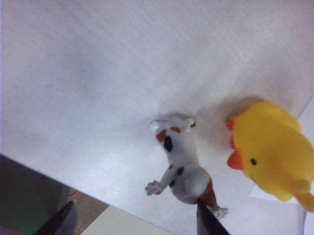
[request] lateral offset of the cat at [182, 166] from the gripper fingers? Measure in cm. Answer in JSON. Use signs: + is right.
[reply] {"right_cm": 1.9}
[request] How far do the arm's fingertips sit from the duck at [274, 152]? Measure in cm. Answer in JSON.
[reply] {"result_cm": 6.8}
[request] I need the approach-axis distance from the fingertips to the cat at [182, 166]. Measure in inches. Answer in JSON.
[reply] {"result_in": 0.6}
